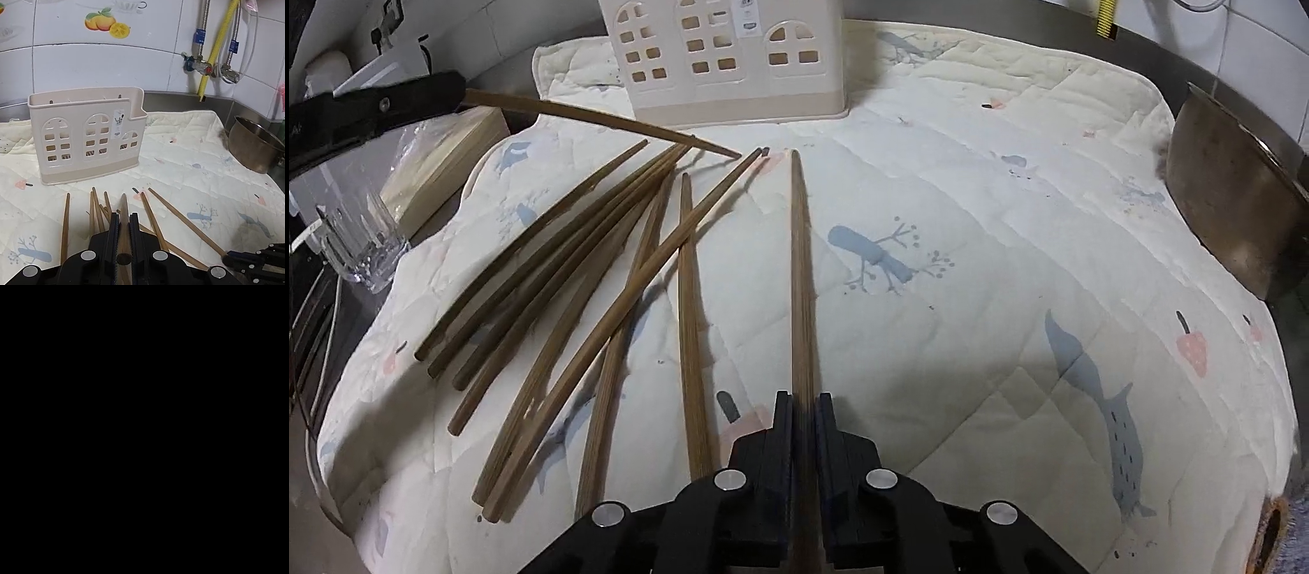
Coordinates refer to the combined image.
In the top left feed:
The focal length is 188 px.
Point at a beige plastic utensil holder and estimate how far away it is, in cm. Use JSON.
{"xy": [86, 136], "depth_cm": 27.2}
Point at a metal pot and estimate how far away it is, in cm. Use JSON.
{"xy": [254, 148], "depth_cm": 38.2}
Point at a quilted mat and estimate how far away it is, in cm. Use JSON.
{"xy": [184, 169], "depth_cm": 38.1}
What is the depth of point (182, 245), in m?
0.240
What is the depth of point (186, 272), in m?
0.063
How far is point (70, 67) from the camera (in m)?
0.324
